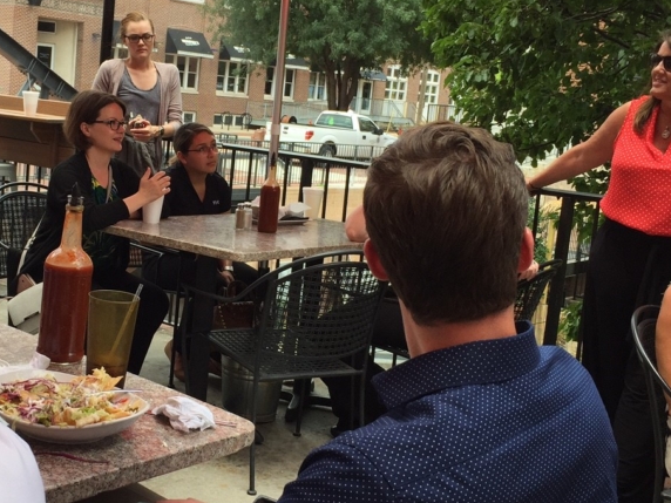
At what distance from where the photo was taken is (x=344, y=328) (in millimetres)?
3923

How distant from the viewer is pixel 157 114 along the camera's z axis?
592 centimetres

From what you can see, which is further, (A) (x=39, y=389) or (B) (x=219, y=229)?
(B) (x=219, y=229)

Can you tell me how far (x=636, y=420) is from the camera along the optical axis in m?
3.96

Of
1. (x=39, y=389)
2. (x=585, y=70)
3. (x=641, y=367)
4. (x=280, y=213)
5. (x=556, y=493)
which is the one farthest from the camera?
(x=585, y=70)

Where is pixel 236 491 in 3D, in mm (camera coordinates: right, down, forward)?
(-386, 932, 3744)

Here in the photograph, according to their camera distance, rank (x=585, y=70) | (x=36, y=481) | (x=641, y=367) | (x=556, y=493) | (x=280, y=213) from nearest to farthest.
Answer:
(x=36, y=481) < (x=556, y=493) < (x=641, y=367) < (x=280, y=213) < (x=585, y=70)

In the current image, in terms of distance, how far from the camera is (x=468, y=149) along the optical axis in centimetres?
138

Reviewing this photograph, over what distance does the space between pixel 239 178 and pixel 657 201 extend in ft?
57.2

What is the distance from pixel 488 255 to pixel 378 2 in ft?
110

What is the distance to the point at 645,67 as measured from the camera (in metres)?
6.95

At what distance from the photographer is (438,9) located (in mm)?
8122

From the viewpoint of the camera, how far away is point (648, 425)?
393 centimetres

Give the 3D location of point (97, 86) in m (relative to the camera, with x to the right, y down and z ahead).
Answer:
(-1.45, -1.01, 5.76)

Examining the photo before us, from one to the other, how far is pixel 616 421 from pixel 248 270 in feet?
6.39

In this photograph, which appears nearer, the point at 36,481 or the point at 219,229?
the point at 36,481

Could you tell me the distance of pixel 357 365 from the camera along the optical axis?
14.2 ft

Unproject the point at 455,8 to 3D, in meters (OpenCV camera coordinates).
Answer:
(0.98, -1.99, 8.01)

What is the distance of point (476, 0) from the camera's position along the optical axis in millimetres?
7679

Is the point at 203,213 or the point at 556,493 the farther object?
the point at 203,213

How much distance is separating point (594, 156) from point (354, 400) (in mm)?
1497

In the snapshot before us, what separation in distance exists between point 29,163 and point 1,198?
3.11 metres

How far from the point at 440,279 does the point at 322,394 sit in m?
3.95
